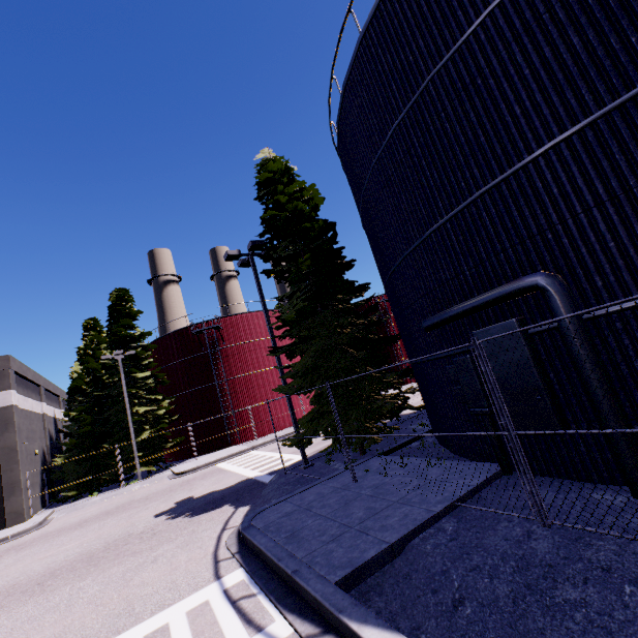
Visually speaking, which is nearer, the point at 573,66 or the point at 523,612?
the point at 523,612

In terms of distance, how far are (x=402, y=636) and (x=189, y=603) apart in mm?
4685

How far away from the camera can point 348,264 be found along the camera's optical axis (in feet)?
50.7

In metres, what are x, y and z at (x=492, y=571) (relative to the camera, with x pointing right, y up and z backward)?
(2.50, -3.62, -4.76)

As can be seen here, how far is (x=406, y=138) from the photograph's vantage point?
8.63m

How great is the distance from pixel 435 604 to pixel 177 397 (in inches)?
1257

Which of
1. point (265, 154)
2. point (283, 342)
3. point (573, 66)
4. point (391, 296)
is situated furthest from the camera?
point (283, 342)

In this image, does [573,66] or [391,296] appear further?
[391,296]

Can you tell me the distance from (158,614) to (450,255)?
9.67 metres

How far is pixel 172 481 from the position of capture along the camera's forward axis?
2160cm

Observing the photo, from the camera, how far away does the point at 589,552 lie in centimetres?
445

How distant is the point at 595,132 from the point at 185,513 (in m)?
16.2

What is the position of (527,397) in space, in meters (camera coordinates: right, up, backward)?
(4.22, -1.58, -6.65)

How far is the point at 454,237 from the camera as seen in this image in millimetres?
7872

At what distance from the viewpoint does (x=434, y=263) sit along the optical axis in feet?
28.3

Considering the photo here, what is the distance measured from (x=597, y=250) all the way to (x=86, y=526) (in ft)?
71.1

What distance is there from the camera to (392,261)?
35.5 feet

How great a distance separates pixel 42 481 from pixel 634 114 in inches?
1501

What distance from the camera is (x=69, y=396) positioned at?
28587 mm

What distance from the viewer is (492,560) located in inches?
194

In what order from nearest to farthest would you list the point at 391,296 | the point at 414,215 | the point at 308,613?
1. the point at 308,613
2. the point at 414,215
3. the point at 391,296

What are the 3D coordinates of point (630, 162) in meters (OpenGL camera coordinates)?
(4.95, 2.49, -5.22)

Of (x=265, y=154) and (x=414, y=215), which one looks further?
(x=265, y=154)
